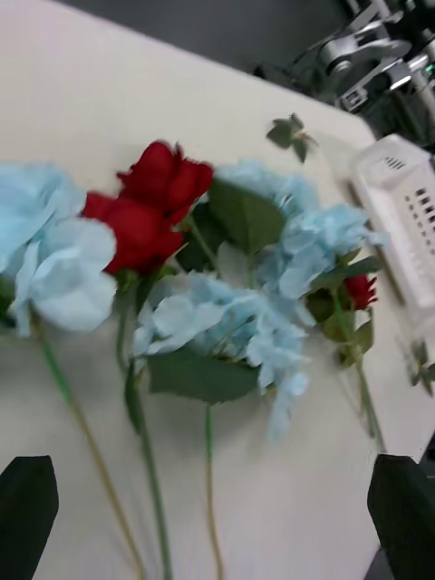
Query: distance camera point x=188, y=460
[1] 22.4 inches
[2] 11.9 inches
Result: [2] 11.9 inches
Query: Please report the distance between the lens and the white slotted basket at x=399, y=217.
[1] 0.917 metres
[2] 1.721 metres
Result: [1] 0.917 metres
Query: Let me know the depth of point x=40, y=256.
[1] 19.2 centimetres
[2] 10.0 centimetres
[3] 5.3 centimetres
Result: [1] 19.2 centimetres
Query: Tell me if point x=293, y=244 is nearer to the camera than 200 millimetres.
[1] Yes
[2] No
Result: [2] No
